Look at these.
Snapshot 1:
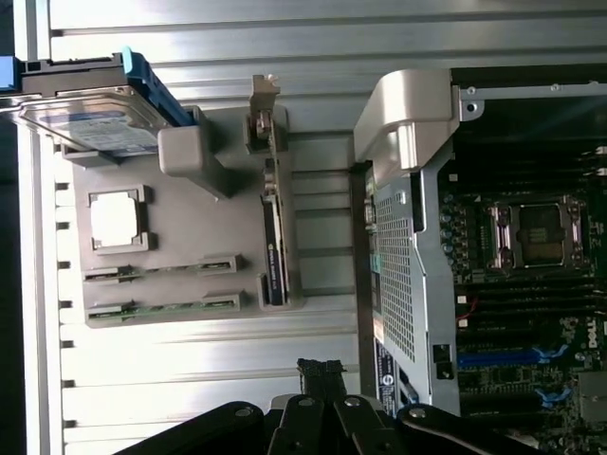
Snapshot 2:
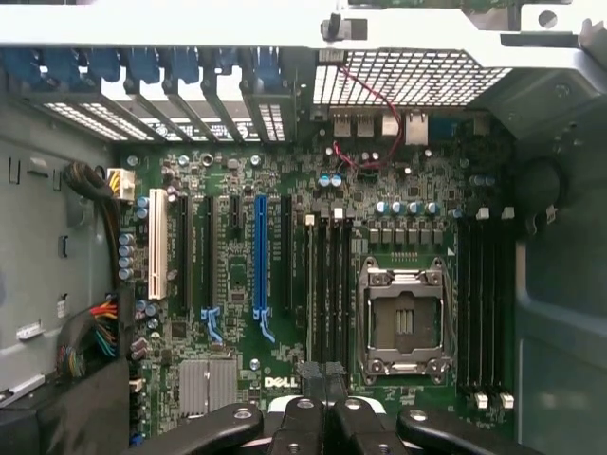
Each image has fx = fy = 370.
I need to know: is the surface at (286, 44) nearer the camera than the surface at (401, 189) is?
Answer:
yes
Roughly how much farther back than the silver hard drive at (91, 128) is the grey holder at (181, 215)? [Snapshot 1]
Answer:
0.09 m
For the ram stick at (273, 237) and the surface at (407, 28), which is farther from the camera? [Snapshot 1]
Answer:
the surface at (407, 28)
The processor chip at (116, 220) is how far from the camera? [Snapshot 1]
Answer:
0.35 m
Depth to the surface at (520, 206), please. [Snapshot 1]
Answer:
0.36 m
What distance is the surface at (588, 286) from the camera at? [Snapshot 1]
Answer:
0.36 m
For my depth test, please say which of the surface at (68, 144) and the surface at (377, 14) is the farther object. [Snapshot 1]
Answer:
the surface at (377, 14)
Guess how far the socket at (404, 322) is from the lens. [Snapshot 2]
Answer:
0.30 m
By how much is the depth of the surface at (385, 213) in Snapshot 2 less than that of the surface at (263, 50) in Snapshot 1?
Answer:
0.08 m
